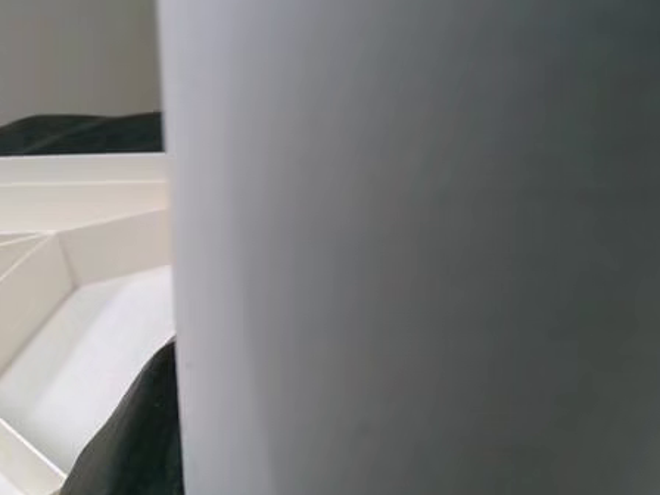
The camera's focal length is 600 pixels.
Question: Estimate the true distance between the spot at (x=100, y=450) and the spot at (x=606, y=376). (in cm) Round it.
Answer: About 5 centimetres apart.

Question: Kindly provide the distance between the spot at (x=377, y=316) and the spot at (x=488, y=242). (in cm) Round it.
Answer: My estimate is 1 centimetre.

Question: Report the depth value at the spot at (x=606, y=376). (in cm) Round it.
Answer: 5 centimetres.

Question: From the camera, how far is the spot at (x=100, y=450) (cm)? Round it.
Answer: Depth: 6 centimetres.

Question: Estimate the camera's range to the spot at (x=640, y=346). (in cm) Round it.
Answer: Estimated at 5 centimetres.

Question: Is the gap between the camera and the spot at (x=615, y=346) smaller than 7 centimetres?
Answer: yep

